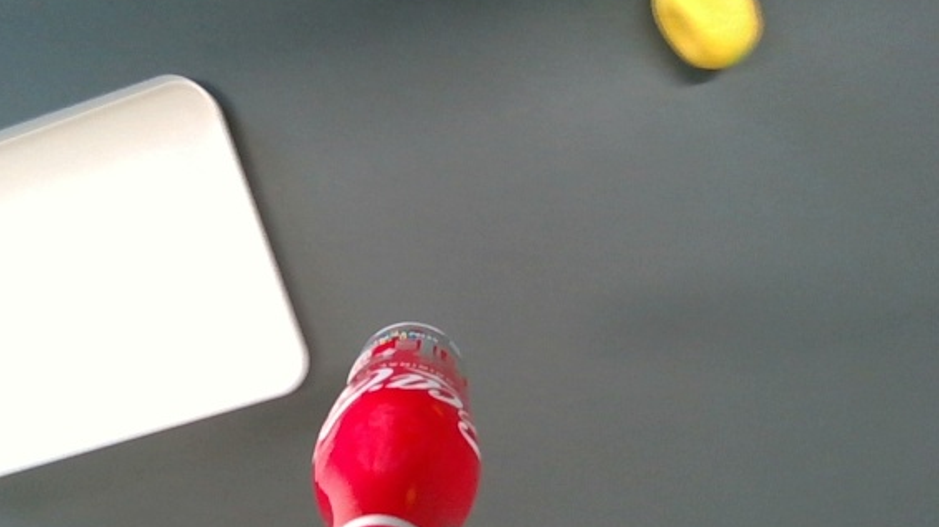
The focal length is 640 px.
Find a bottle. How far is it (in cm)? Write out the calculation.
Pixel: (397, 446)
Endpoints: (318, 503), (472, 507)
Apparent span = √((472 - 318)² + (507 - 503)²) = 154 px
Actual span ≈ 4.0 cm
Depth = focal length · actual span / apparent span = 640 · 4.0 / 154 = 16.6 cm
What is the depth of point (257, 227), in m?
0.502
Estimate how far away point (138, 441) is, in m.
0.544
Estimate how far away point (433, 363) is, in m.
0.202
